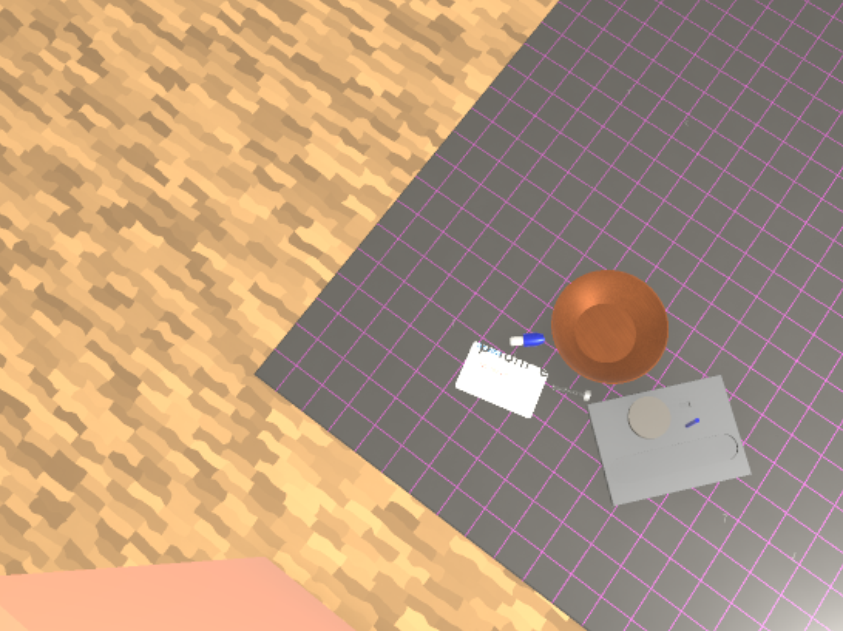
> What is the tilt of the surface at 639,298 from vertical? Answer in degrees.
~40°
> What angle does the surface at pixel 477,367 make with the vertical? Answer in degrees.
~90°
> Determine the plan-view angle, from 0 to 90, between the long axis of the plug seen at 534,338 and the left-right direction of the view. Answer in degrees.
~5°
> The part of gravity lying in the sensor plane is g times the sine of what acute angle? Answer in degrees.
~15°
